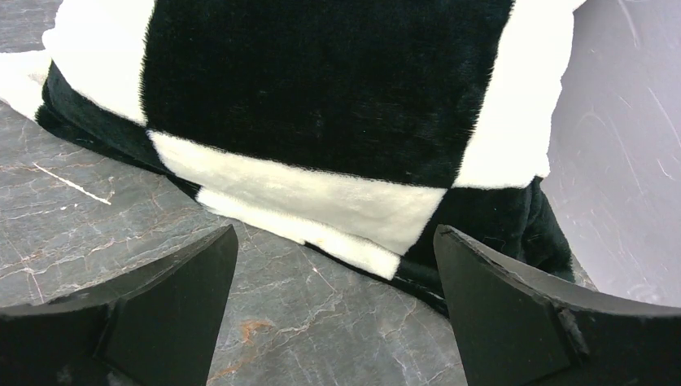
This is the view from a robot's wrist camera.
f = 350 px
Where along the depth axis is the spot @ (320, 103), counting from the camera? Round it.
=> Approx. 17 cm
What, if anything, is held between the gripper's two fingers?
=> The gripper isn't holding anything between its fingers.
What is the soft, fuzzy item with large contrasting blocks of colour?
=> A plush checked fabric item
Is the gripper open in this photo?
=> Yes, it's open.
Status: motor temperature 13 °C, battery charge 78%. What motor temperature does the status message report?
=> The motor temperature is reported as 13 °C.
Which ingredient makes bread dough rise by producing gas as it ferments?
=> Yeast
